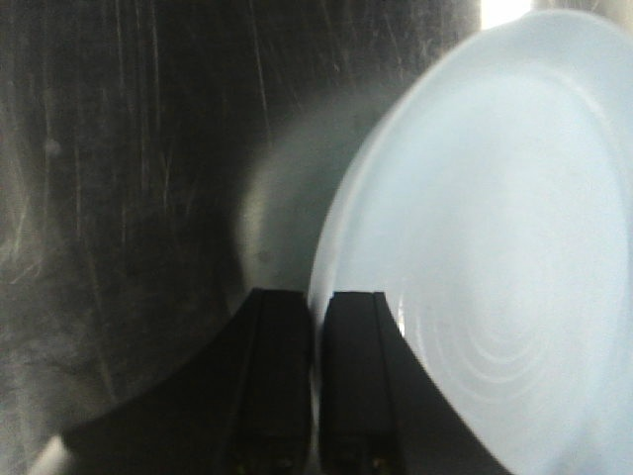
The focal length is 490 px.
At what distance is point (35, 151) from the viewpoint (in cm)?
13.8

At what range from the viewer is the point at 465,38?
7.28 inches

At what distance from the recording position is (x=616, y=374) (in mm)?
207

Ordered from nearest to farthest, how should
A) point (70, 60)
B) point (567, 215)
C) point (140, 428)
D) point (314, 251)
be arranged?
point (140, 428), point (70, 60), point (314, 251), point (567, 215)

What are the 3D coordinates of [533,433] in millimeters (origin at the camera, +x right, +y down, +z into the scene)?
(83, 79, 178)

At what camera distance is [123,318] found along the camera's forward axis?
0.147 metres

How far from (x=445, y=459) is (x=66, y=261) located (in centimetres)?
11.8

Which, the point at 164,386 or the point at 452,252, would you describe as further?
the point at 452,252

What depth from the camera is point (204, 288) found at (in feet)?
0.511

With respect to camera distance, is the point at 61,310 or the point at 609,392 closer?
the point at 61,310

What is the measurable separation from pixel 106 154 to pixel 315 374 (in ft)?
0.304

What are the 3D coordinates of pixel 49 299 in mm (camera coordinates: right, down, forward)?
(-72, 24, 140)

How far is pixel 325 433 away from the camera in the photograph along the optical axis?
0.074 meters

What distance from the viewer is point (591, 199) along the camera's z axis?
0.200 m

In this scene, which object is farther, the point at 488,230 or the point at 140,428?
the point at 488,230

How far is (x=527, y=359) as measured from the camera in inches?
7.00

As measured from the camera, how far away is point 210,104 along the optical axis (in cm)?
15.5

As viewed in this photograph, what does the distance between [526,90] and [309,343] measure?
0.392 feet

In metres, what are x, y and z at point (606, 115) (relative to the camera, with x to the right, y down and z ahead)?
(0.112, -0.037, 0.182)

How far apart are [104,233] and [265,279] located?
5.2 centimetres

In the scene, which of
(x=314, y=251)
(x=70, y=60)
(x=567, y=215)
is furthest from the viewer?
(x=567, y=215)

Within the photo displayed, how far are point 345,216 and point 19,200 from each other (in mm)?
94

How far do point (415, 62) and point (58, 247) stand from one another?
0.135 m
